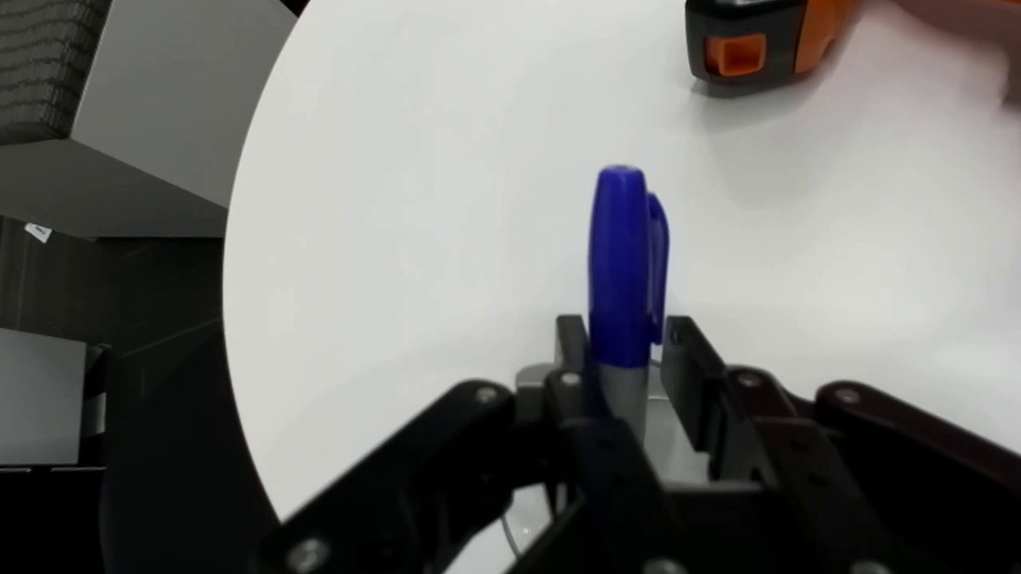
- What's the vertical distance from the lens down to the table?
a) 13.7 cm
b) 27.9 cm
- b) 27.9 cm
